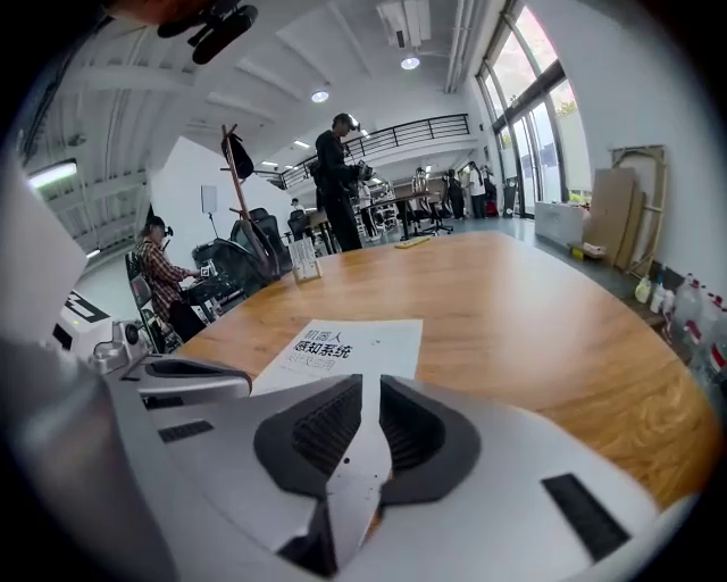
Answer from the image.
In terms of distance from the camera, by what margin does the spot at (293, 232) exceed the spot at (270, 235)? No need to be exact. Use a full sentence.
Measured from the camera, the spot at (293, 232) sits behind the spot at (270, 235) by 1.3 meters.

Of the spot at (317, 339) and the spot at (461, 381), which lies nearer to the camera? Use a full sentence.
Looking at the spot at (317, 339) and the spot at (461, 381), the camera sits closer to the spot at (461, 381).

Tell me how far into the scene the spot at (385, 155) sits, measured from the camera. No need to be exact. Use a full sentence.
In camera coordinates, the spot at (385, 155) has a depth of 4.7 meters.

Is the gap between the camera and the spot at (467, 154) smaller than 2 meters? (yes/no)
no

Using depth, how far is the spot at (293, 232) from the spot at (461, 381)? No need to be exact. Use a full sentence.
Measured in 3D, the distance from the spot at (293, 232) to the spot at (461, 381) is 3.9 meters.

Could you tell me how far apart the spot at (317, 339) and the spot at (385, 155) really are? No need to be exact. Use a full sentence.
The actual distance between the spot at (317, 339) and the spot at (385, 155) is close to 6.5 meters.

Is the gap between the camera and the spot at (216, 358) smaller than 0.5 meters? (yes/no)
yes

